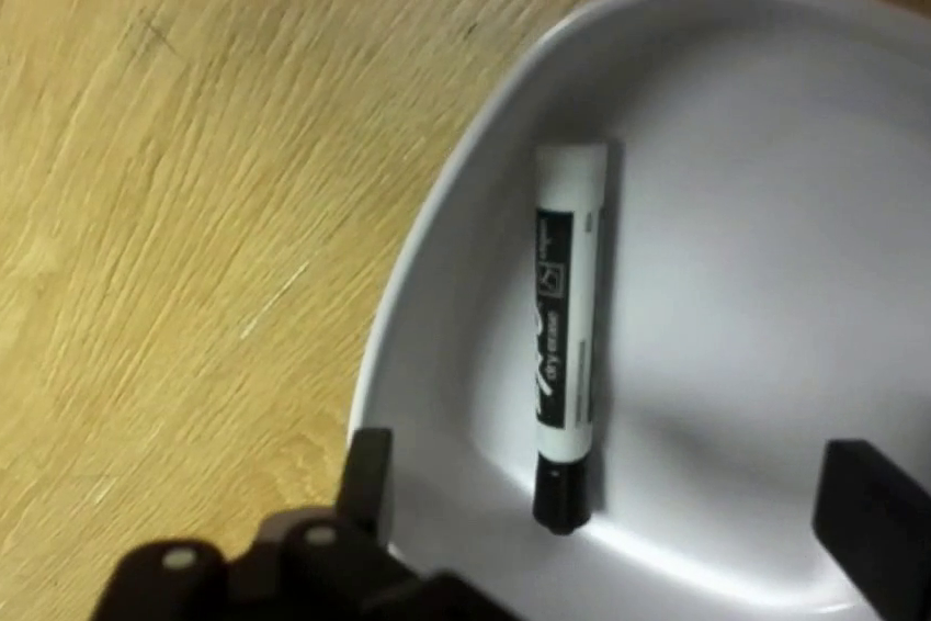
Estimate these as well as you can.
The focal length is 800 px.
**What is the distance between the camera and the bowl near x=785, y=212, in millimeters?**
It's 210 millimeters away.

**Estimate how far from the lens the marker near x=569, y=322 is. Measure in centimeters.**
It's 22.6 centimeters away.

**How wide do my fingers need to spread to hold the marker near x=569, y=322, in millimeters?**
17 millimeters

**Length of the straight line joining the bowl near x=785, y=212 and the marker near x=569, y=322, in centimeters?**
I get 6.2 centimeters.

